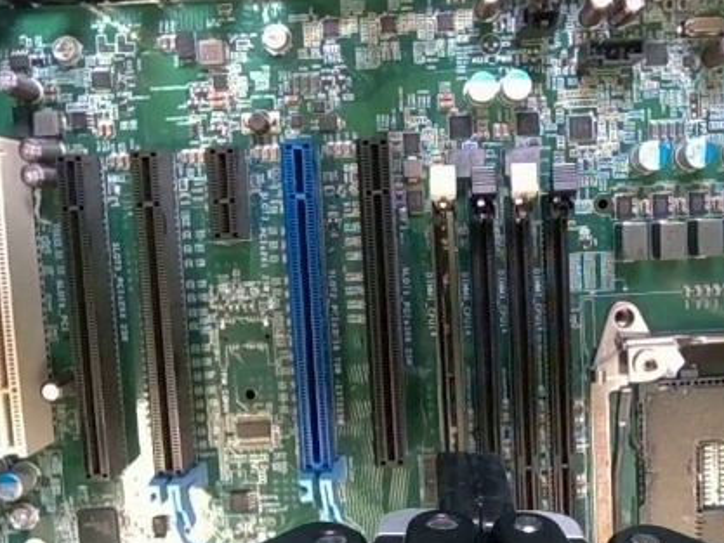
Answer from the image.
(1) Where along the depth axis is the surface at x=304, y=493, counting from the camera? A rough figure will do.
Solution: 201 millimeters
(2) Please report the distance between the lens and the surface at x=111, y=490. A rough figure will do.
Solution: 205 millimeters
(3) How far off is the surface at x=582, y=137 from whoever took this picture? A rough figure will do.
Solution: 188 millimeters
(4) Estimate depth: the surface at x=80, y=337. A rough figure will do.
Solution: 194 millimeters
(5) Let me know the depth of the surface at x=391, y=431. A rough figure will do.
Solution: 192 millimeters
(6) is the surface at x=87, y=328 closer than 300 millimeters to the camera
Solution: yes
